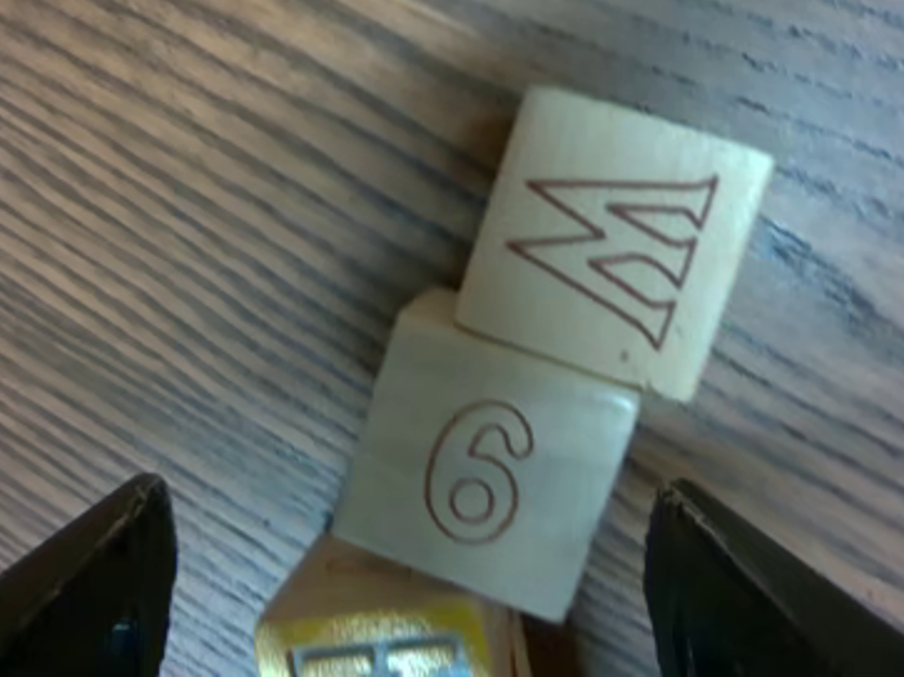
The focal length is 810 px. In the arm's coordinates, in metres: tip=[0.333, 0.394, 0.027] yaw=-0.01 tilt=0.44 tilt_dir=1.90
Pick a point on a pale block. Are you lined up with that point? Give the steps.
Pale block: at (626, 195)
Where the gripper would land: (407, 515)
Gap right in the image ≈ 0.025 m
Gap up in the image ≈ 0.039 m
Image right, in the arm's axes = (cos(yaw), sin(yaw)) = (cos(-0.01), sin(-0.01)) = (1.000, -0.010)
Image up, in the arm's axes = (-sin(yaw), cos(yaw)) = (0.010, 1.000)
Move = gap right · image right + gap up · image up = 0.025 · (1.000, -0.010) + 0.039 · (0.010, 1.000) = (0.025, 0.039) m
New position = tip + move = (0.333, 0.394) + (0.025, 0.039) = (0.358, 0.433) m
Distance to move = √(0.025² + 0.039²) = 0.046 m
Lined up (within 0.02 m)? 0.046 ≥ 0.02, so no
